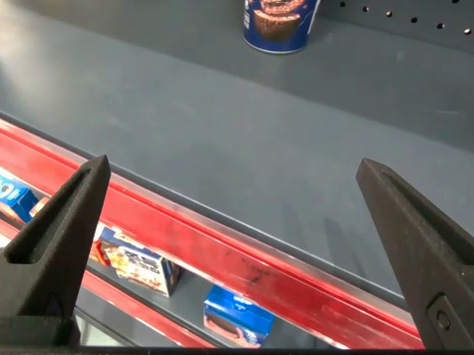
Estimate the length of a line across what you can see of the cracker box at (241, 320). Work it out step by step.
Real size ≈ 9.4 cm
Opposite edges: (205, 301), (267, 335)
Apparent size = √((267 − 205)² + (335 − 301)²) = 71 px
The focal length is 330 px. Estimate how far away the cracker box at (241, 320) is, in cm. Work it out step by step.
Distance from the camera = focal length × real size ÷ apparent size = 330 × 9.4 ÷ 71 = 43.7 cm
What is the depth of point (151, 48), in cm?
33.6
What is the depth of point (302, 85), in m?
0.310
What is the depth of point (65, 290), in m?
0.086
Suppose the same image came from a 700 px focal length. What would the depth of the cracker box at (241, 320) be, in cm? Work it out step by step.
Distance from the camera = focal length × real size ÷ apparent size = 700 × 9.4 ÷ 71 = 92.7 cm
